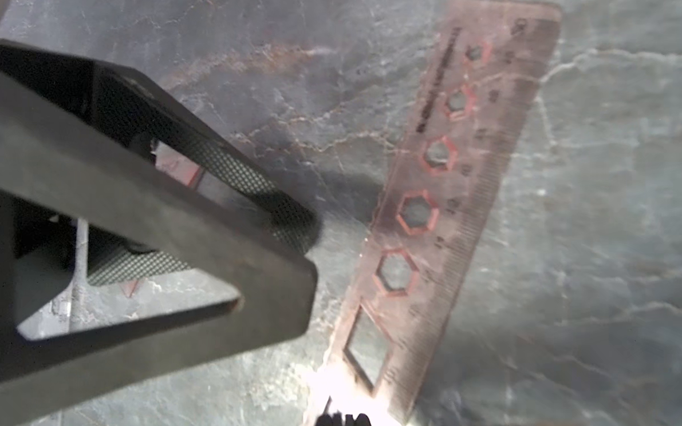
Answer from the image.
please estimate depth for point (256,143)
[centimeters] It's 15.1 centimeters away.
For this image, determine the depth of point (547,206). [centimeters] That's 9.9 centimeters.
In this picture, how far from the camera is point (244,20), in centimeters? Maybe 16.1 centimeters.
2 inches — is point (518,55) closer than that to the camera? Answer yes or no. No.
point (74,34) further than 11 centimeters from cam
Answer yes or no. Yes.
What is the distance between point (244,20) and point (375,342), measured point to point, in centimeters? Estimated: 13.0 centimeters.
